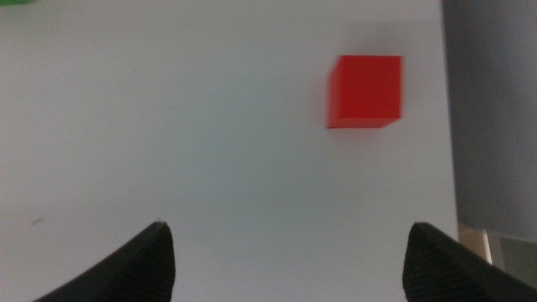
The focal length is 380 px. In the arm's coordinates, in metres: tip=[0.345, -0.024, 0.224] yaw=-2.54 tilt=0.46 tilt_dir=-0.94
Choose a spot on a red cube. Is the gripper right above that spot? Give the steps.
Red cube: pixel (364, 100)
Where the gripper would land: (279, 213)
Offset right in the picture: about 0.064 m
Offset up in the picture: about 0.090 m
Picture right, in the arm's axes = (cos(yaw), sin(yaw)) = (cos(-2.54), sin(-2.54)) = (-0.824, -0.566)
Picture up, in the arm's axes = (-sin(yaw), cos(yaw)) = (0.566, -0.824)
Move = offset right * picture right + offset up * picture up = 0.064 * (-0.824, -0.566) + 0.090 * (0.566, -0.824) = (-0.002, -0.110) m
Goal = tip + move = (0.345, -0.024) + (-0.002, -0.110) = (0.343, -0.134) m
Length of the move = sqrt((-0.002)^2 + (-0.110)^2) = 0.110 m
Lined up (within 0.02 m)? 0.110 >= 0.02, so no
